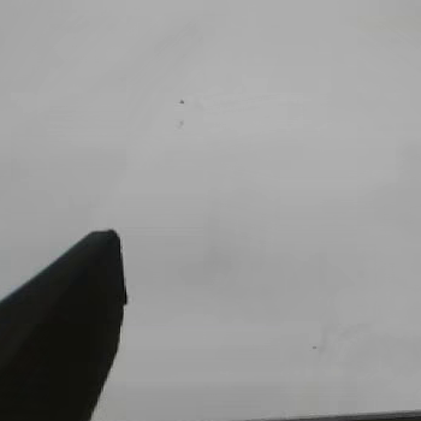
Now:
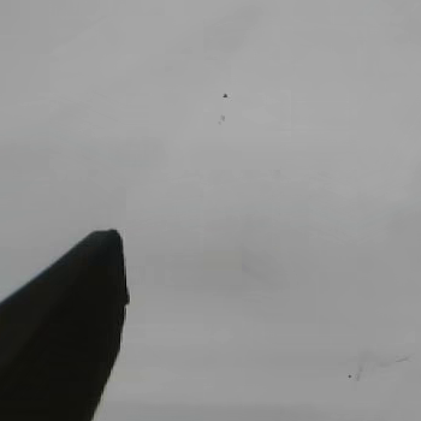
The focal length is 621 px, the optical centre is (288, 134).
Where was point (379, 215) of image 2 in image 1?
[332, 203]
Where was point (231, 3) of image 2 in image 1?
[182, 14]
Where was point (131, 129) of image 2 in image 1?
[96, 140]
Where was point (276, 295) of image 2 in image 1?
[243, 282]
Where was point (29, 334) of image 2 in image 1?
on the gripper
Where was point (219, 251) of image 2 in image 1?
[188, 247]
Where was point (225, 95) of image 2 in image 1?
[182, 101]
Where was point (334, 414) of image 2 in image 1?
[304, 383]
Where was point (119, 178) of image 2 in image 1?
[88, 187]
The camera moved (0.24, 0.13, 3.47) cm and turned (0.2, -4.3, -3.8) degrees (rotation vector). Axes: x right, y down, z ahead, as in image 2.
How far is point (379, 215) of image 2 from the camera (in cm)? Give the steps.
In image 1: (332, 203)
Lens distortion: small
Without the rotation = (332, 203) rotated by (-0.2, 4.3, 3.8) degrees = (374, 210)
Disparity in x = 374 - 379 = -5 px, too small to triangulate
Depth ≈ 38.1 cm
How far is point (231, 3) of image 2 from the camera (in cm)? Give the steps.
In image 1: (182, 14)
Lens distortion: small
Without the rotation = (182, 14) rotated by (-0.2, 4.3, 3.8) degrees = (237, 12)
Disparity in y = 12 - 3 = 9 px, too small to triangulate
Depth ≈ 49.3 cm
